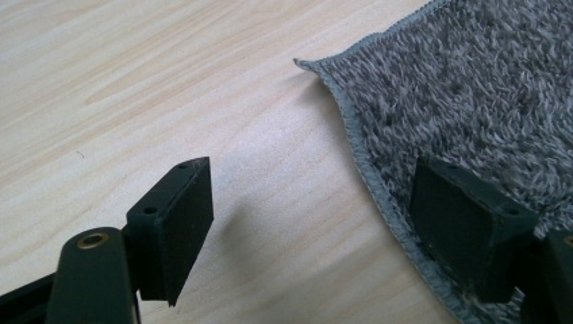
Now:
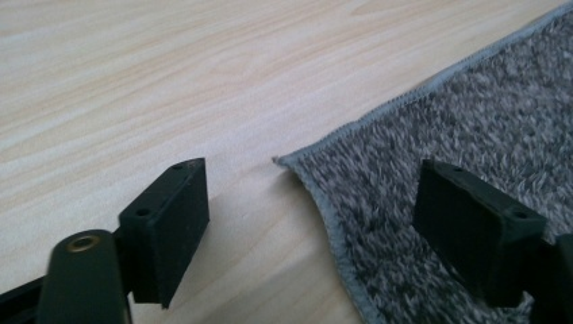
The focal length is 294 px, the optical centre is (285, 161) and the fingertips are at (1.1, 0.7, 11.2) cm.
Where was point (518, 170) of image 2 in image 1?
out of view
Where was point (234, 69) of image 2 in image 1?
[272, 7]
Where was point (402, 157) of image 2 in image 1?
[427, 60]
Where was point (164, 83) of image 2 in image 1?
[212, 27]
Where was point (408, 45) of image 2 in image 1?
out of view
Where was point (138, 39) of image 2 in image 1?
out of view
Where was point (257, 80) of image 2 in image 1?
[294, 13]
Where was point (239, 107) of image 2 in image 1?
[278, 38]
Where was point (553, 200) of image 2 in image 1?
out of view
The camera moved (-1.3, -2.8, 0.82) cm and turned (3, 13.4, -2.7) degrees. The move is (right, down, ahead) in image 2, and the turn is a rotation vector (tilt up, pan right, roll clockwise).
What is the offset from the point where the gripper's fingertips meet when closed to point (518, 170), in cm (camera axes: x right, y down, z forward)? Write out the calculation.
Same point in image 1: out of view, so can't triangulate
Depth ≈ 11.6 cm
Right of the camera = (x − centre x) × depth / focal length = (518 − 285) × 11.6 / 294 = 9.2 cm
Down from the camera = (y − centre y) × depth / focal length = (170 − 161) × 11.6 / 294 = 0.4 cm
Offset = (right, down, depth) − fingertips = (9.2, 0.4, 11.6) − (1.1, 0.7, 11.2) = (8.1, -0.3, 0.4) cm
Between the fingers? no
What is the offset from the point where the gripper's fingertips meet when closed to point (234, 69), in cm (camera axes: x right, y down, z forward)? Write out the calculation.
Same point in image 1: (272, 7)
Lens distortion: small
Without the rotation = (272, 7) rotated by (-3, -13.4, 2.7) degrees = (210, 19)
Shift in y = 19 − 69 = -50 px
Pixels from centre = 19 − 161 = -142 px
Depth = (focal length × move down − pixels from centre × move ahead) / shift = (294 × (-2.8) − (-142) × 0.82) / (-50) = (-823.2 − (-116.44)) / (-50) = -706.76 / (-50) = 14.1 cm
Right of the camera = (x − centre x) × depth / focal length = (234 − 285) × 14.1 / 294 = -2.4 cm
Down from the camera = (y − centre y) × depth / focal length = (69 − 161) × 14.1 / 294 = -4.4 cm
Offset = (right, down, depth) − fingertips = (-2.4, -4.4, 14.1) − (1.1, 0.7, 11.2) = (-3.5, -5.1, 2.9) cm
Between the fingers? no
